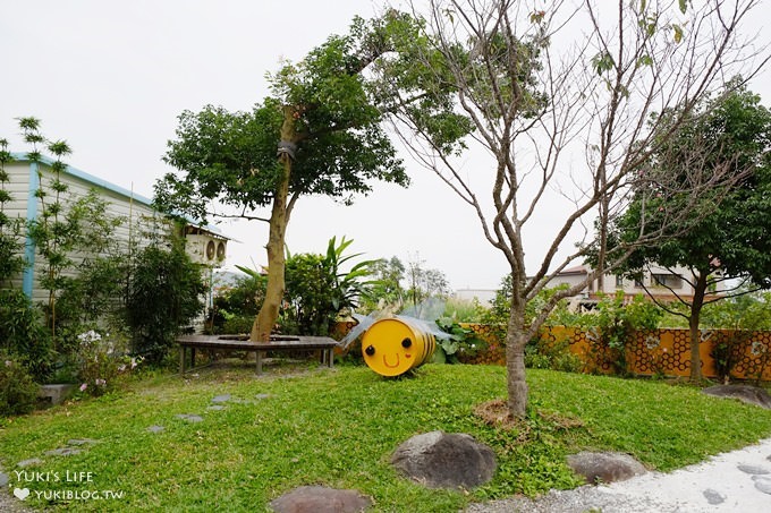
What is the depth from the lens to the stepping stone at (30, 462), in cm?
403.9
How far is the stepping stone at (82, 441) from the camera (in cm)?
451.8
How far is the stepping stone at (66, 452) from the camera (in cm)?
427.0
